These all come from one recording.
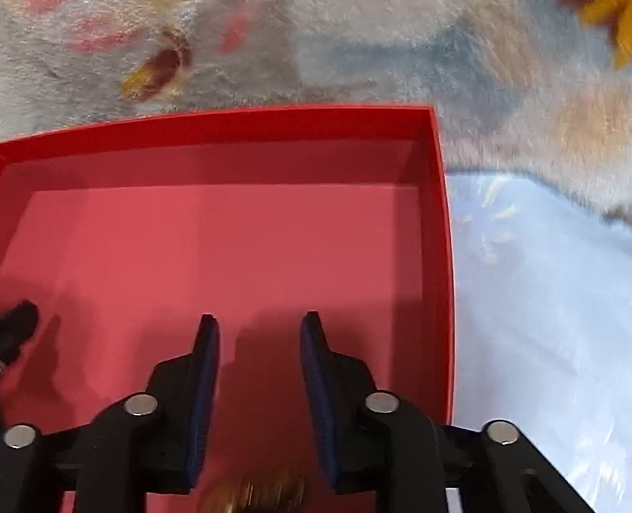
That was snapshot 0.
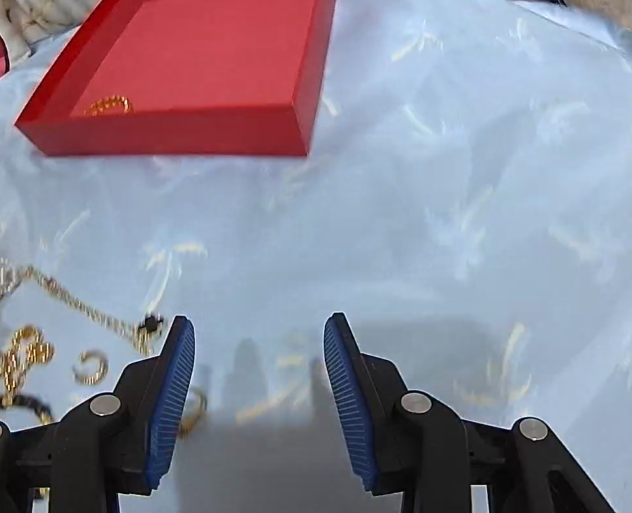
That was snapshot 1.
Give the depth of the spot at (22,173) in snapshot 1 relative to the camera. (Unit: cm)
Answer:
28
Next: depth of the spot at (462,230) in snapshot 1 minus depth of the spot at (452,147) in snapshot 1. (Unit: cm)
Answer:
-3
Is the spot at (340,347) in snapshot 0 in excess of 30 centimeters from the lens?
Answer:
nope
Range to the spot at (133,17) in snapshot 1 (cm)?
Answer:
37
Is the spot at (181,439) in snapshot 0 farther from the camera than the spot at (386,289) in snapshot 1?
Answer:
nope
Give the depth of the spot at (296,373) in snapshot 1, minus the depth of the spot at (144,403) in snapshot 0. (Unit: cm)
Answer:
9
